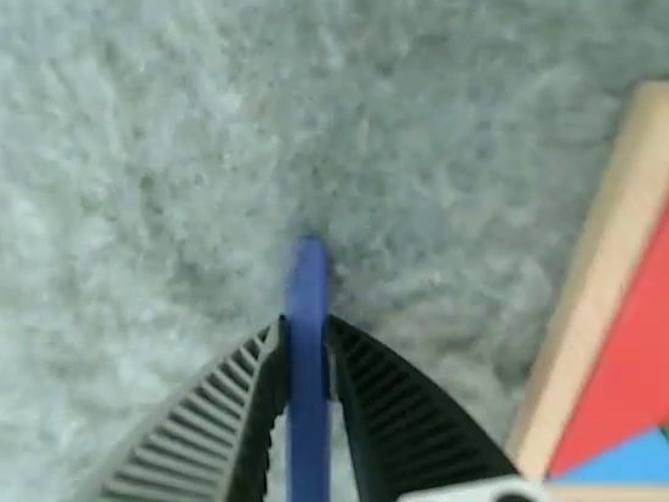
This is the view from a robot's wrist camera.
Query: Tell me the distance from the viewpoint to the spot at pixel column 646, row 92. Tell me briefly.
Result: Looks like 104 mm.
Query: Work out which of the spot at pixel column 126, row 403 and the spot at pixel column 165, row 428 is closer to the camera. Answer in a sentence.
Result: That's the spot at pixel column 165, row 428.
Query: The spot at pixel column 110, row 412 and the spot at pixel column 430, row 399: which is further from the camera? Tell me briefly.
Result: The spot at pixel column 110, row 412, by depth.
